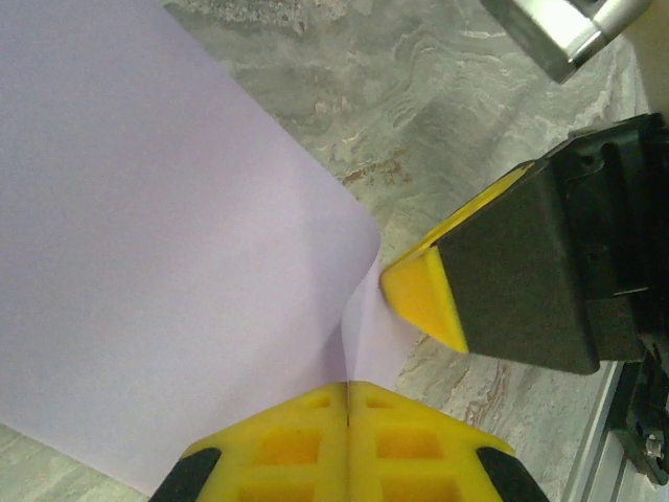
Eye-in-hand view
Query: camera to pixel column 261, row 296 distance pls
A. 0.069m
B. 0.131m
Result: B
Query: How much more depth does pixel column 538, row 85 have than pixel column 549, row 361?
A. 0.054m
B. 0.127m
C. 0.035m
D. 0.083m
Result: B
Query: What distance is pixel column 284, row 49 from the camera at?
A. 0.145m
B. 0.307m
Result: A
